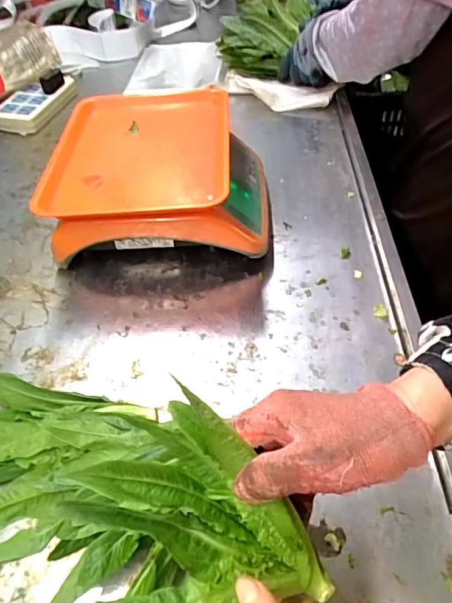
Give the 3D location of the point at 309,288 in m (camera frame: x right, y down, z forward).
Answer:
(0.107, -0.017, 0.590)

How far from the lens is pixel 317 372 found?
0.509m

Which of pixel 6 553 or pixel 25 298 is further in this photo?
pixel 25 298

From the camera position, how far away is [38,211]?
20.49 inches

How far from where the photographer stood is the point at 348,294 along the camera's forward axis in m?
0.580

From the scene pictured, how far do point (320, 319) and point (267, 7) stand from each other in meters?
0.646

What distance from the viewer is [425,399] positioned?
27.1cm

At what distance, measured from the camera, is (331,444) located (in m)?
0.262

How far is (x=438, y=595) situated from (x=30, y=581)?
0.335 m

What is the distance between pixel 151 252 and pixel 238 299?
0.145m

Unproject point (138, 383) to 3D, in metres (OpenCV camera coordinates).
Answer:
(-0.097, 0.091, 0.514)

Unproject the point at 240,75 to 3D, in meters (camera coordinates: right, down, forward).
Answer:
(0.028, -0.444, 0.908)

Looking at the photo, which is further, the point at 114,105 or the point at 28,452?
the point at 114,105

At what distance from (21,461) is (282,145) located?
0.751 meters

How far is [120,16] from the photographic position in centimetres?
116.5

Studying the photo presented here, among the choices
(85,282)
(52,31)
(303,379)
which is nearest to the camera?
(303,379)

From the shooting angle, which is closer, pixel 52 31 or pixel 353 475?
pixel 353 475

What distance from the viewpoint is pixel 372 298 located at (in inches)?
22.48

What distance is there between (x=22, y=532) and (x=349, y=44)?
709 mm

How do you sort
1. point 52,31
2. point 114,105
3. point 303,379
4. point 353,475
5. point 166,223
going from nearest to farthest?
point 353,475 < point 303,379 < point 166,223 < point 114,105 < point 52,31

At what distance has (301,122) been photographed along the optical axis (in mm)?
889

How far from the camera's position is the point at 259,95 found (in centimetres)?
89.1

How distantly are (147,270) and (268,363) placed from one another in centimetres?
22.8
